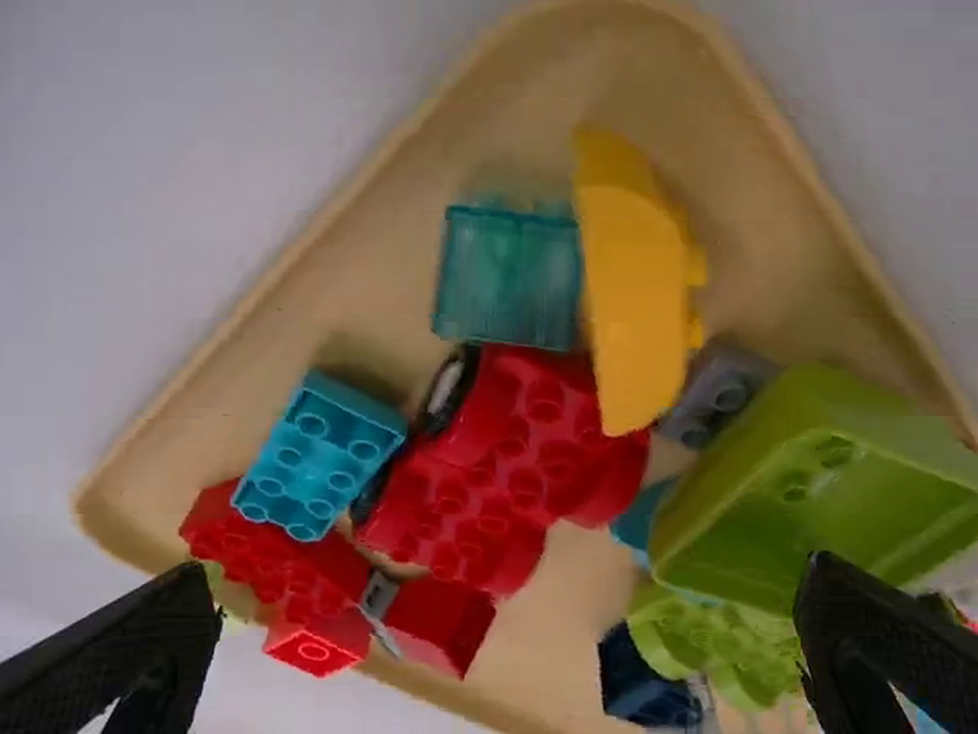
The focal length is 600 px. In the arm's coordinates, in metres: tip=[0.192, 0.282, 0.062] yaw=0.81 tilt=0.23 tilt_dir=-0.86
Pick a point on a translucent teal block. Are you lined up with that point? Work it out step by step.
Translucent teal block: pixel (508, 277)
Spot straight below the gripper: (509, 346)
Offset right in the image ≈ 0.000 m
Offset up in the image ≈ 0.018 m
Image right, in the arm's axes = (cos(yaw), sin(yaw)) = (cos(0.81), sin(0.81)) = (0.689, 0.724)
Image up, in the arm's axes = (-sin(yaw), cos(yaw)) = (-0.724, 0.689)
Move = offset right × image right + offset up × image up = 0.000 × (0.689, 0.724) + 0.018 × (-0.724, 0.689) = (-0.013, 0.012) m
Goal = tip + move = (0.192, 0.282) + (-0.013, 0.012) = (0.179, 0.294) m
Distance to move = √((-0.013)² + 0.012²) = 0.018 m
Lined up (within 0.02 m)? 0.018 < 0.02, so yes
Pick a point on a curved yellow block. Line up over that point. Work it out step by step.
Curved yellow block: pixel (630, 292)
Spot straight below the gripper: (509, 346)
Offset right in the image ≈ 0.026 m
Offset up in the image ≈ 0.021 m
Image right, in the arm's axes = (cos(yaw), sin(yaw)) = (cos(0.81), sin(0.81)) = (0.689, 0.724)
Image up, in the arm's axes = (-sin(yaw), cos(yaw)) = (-0.724, 0.689)
Move = offset right × image right + offset up × image up = 0.026 × (0.689, 0.724) + 0.021 × (-0.724, 0.689) = (0.003, 0.033) m
Goal = tip + move = (0.192, 0.282) + (0.003, 0.033) = (0.195, 0.315) m
Distance to move = √(0.003² + 0.033²) = 0.033 m
Lined up to begin with (within 0.02 m)? 0.033 ≥ 0.02, so no
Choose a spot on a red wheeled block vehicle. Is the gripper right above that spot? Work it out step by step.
Red wheeled block vehicle: pixel (505, 457)
Spot straight below the gripper: (509, 346)
Offset right in the image ≈ -0.001 m
Offset up in the image ≈ -0.037 m
Image right, in the arm's axes = (cos(yaw), sin(yaw)) = (cos(0.81), sin(0.81)) = (0.689, 0.724)
Image up, in the arm's axes = (-sin(yaw), cos(yaw)) = (-0.724, 0.689)
Move = offset right × image right + offset up × image up = -0.001 × (0.689, 0.724) + (-0.037) × (-0.724, 0.689) = (0.026, -0.026) m
Goal = tip + move = (0.192, 0.282) + (0.026, -0.026) = (0.218, 0.256) m
Distance to move = √(0.026² + (-0.026)²) = 0.037 m
Lined up (within 0.02 m)? 0.037 ≥ 0.02, so no
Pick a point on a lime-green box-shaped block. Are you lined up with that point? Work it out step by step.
Lime-green box-shaped block: pixel (819, 490)
Spot straight below the gripper: (509, 346)
Offset right in the image ≈ 0.089 m
Offset up in the image ≈ -0.047 m
Image right, in the arm's axes = (cos(yaw), sin(yaw)) = (cos(0.81), sin(0.81)) = (0.689, 0.724)
Image up, in the arm's axes = (-sin(yaw), cos(yaw)) = (-0.724, 0.689)
Move = offset right × image right + offset up × image up = 0.089 × (0.689, 0.724) + (-0.047) × (-0.724, 0.689) = (0.095, 0.032) m
Goal = tip + move = (0.192, 0.282) + (0.095, 0.032) = (0.287, 0.314) m
Distance to move = √(0.095² + 0.032²) = 0.100 m
Lined up (within 0.02 m)? 0.100 ≥ 0.02, so no
